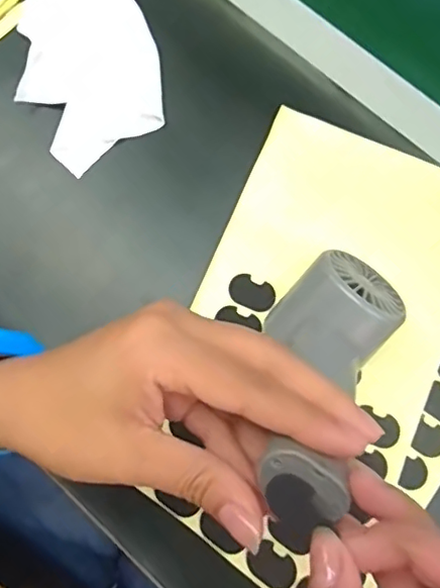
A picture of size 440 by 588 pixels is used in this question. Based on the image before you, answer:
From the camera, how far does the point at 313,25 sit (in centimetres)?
39.3

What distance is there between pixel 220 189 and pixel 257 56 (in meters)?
0.094

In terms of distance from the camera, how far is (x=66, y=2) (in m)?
0.371

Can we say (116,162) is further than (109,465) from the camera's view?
Yes

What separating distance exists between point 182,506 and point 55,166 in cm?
22.4

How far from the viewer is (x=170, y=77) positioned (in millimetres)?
376

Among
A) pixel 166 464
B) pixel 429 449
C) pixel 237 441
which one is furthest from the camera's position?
pixel 429 449

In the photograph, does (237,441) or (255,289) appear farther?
(255,289)

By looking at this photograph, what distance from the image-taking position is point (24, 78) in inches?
14.04

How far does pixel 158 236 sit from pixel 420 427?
19.5 cm

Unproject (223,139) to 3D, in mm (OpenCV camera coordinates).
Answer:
(2, -103, 373)

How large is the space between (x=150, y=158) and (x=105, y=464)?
0.220m

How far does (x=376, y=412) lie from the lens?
356mm

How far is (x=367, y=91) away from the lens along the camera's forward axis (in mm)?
381

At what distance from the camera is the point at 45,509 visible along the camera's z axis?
462mm

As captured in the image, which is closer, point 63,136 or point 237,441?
point 237,441

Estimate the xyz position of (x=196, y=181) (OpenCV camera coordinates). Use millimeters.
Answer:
(-16, -75, 371)

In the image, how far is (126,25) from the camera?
14.80 inches

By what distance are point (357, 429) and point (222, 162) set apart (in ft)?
0.701

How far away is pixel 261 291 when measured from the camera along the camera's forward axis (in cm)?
36.0

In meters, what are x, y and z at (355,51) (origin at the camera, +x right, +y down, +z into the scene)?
(0.094, -0.171, 0.392)

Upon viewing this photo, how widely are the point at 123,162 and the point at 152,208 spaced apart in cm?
3.8

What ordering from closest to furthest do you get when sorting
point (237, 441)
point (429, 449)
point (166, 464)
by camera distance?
point (166, 464) < point (237, 441) < point (429, 449)
